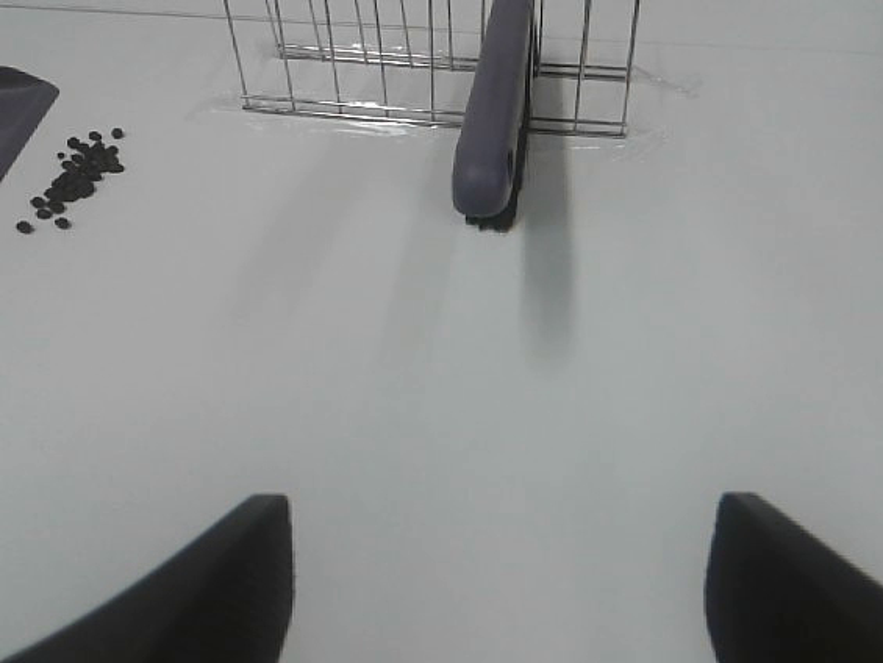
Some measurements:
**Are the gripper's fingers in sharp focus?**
No, they're blurry

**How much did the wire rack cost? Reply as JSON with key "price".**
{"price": "can't tell from the photo"}

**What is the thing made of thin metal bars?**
A wire rack or basket

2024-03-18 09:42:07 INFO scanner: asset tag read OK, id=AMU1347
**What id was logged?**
AMU1347

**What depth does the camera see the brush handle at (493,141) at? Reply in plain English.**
Roughly 36.9cm from the viewpoint.

